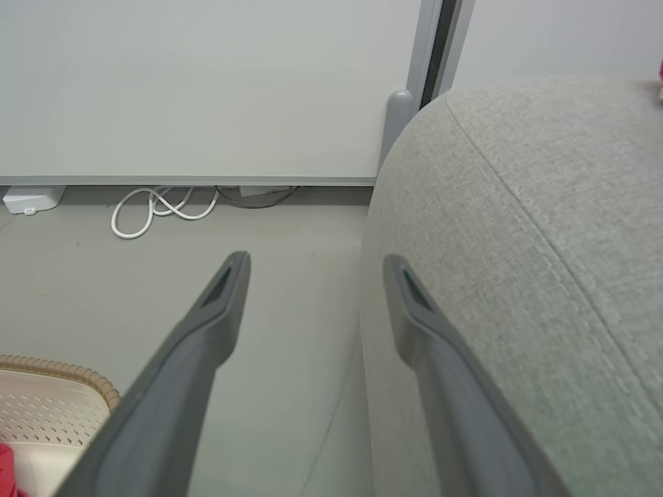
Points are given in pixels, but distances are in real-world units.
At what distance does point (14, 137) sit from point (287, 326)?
0.581m

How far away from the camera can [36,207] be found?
0.644 metres

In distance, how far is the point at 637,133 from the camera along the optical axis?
15.9 cm

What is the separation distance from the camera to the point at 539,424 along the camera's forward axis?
0.102 meters

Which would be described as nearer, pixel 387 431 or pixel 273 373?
pixel 387 431

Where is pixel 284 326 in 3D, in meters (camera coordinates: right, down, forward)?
(-0.069, 0.114, 0.490)

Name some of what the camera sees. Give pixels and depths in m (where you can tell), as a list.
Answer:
- small white box [34, 201]: 0.636 m
- coiled white cord [157, 206]
- seat [570, 242]: 0.125 m

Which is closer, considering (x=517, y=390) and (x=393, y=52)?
(x=517, y=390)

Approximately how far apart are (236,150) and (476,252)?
528mm

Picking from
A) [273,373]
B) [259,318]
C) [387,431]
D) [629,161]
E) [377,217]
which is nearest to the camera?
[629,161]

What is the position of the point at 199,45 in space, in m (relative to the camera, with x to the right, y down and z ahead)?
(-0.192, -0.296, 0.476)

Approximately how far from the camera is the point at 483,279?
0.470 feet

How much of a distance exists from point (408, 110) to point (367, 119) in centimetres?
6.8

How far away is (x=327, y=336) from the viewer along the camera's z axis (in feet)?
1.582

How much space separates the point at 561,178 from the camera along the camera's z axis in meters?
0.149

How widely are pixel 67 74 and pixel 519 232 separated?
0.649 metres

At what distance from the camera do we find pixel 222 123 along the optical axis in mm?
558

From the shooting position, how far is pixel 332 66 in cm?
50.8
